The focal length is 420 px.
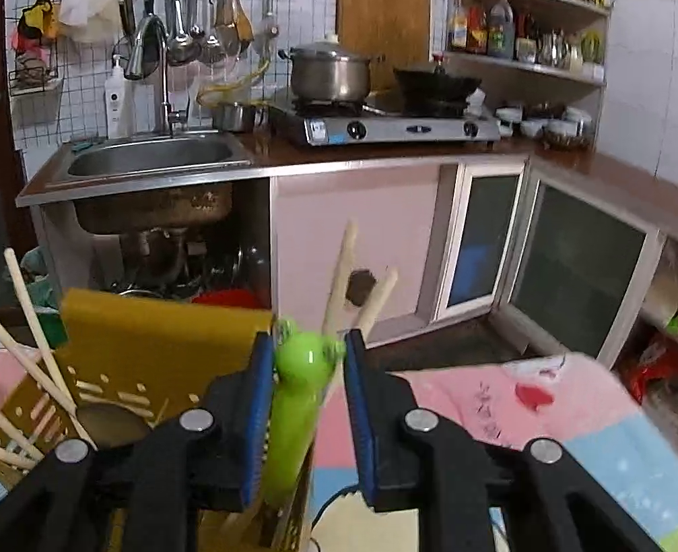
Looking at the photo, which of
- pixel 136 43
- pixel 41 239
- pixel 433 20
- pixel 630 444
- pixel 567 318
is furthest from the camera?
pixel 433 20

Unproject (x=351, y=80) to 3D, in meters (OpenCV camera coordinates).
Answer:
(0.044, -0.560, 1.106)

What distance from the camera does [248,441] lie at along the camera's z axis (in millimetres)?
78

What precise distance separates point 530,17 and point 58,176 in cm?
188.6

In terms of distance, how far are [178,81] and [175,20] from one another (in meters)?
0.22

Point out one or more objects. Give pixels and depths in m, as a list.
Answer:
- cartoon-print cloth (507, 411): 0.322 m
- green frog-headed utensil (296, 391): 0.124 m

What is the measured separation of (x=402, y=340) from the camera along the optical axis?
1.58 metres

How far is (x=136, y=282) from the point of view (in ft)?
4.25

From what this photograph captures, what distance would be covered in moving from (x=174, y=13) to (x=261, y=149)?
56.7cm

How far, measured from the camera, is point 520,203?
138.4cm

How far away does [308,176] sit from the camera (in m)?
1.04

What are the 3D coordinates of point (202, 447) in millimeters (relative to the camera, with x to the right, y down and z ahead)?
(-26, 35, 74)

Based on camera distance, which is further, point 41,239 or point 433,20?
point 433,20

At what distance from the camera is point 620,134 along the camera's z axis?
142.7 cm

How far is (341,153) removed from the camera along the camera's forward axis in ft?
3.51

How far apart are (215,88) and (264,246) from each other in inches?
24.06

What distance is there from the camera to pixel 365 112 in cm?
117.9

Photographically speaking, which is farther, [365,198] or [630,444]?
[365,198]
